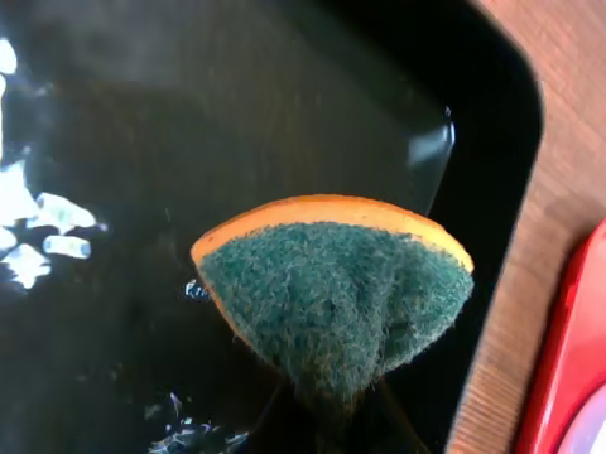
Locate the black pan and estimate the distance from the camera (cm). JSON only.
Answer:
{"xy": [309, 102], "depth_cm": 15.1}

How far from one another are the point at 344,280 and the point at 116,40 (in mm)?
105

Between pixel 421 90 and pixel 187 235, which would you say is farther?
pixel 421 90

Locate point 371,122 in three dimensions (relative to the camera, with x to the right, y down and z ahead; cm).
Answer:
(2.8, -4.1, 16.2)

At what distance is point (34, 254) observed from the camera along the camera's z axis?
0.377 ft

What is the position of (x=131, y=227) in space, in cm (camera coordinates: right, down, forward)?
(-5.0, 0.0, 12.5)

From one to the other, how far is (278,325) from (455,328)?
0.079 metres

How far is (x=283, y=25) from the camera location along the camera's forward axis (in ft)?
0.489

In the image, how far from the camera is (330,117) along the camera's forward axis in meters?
0.154

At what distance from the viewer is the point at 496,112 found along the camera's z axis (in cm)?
15.5

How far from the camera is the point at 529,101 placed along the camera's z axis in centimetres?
14.4

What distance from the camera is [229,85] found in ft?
0.460

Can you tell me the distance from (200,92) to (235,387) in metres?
0.097

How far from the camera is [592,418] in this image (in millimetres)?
196

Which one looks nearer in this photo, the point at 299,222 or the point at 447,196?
the point at 299,222

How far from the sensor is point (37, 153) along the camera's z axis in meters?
0.117

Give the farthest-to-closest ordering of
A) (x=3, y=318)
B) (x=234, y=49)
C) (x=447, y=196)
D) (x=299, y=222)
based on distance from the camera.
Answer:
1. (x=447, y=196)
2. (x=234, y=49)
3. (x=3, y=318)
4. (x=299, y=222)

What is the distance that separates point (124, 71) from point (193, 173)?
3.6 centimetres
